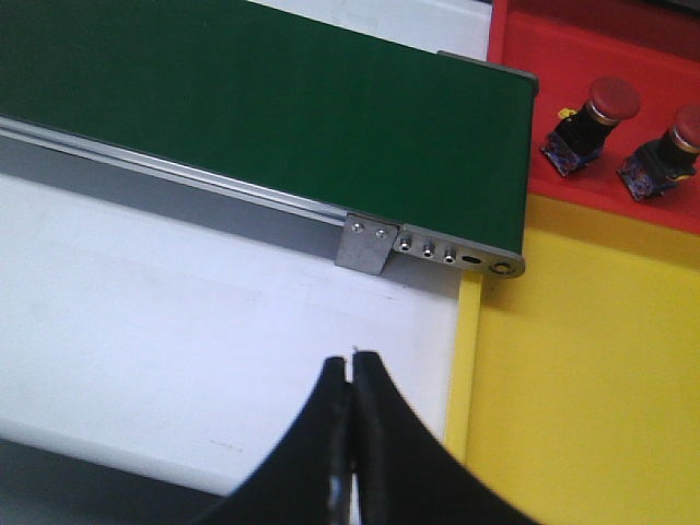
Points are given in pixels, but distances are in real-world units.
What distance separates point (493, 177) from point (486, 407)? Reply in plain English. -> 0.149 meters or so.
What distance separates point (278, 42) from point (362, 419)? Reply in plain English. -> 0.343 meters or so.
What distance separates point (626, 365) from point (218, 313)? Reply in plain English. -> 0.281 meters or so.
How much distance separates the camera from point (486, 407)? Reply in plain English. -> About 0.349 meters from the camera.
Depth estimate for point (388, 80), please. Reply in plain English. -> Roughly 0.378 meters.
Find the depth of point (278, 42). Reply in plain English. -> 0.379 meters from the camera.
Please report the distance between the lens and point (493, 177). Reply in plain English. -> 0.351 meters, roughly.
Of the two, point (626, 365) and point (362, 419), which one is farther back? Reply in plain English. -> Farther: point (626, 365)
